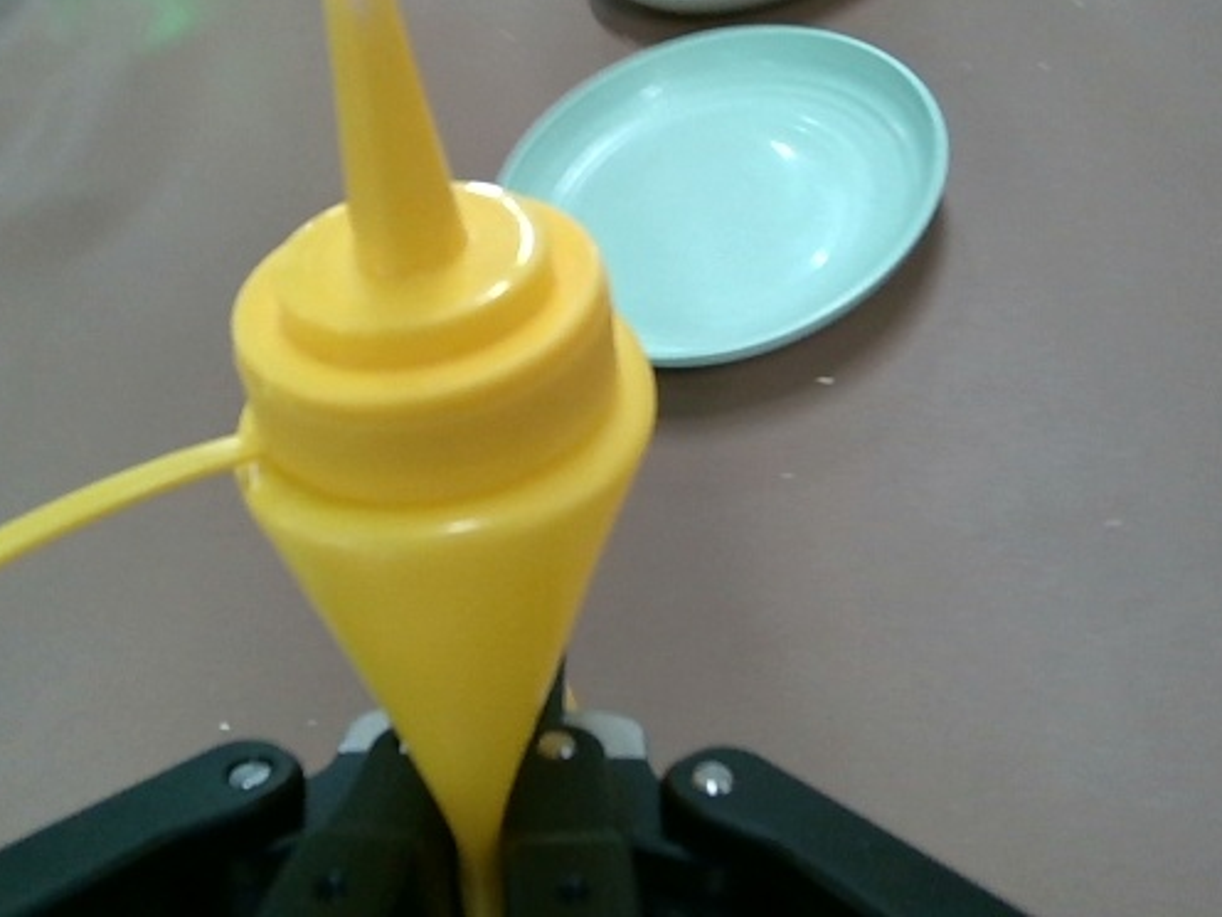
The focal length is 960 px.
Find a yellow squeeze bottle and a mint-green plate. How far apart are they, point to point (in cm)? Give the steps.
Yellow squeeze bottle: at (452, 393), depth ≈ 8.5 cm
Mint-green plate: at (752, 171), depth ≈ 43.3 cm
Gap across the image ≈ 11.8 cm
Depth gap = 43.3 - 8.5 = 34.8 cm
Total distance = sqrt(gap across the image^2 + depth gap^2) = sqrt(11.8^2 + 34.8^2) = 36.7 cm
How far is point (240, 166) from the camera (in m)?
0.59
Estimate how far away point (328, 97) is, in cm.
60.8
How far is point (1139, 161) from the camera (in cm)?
37.5
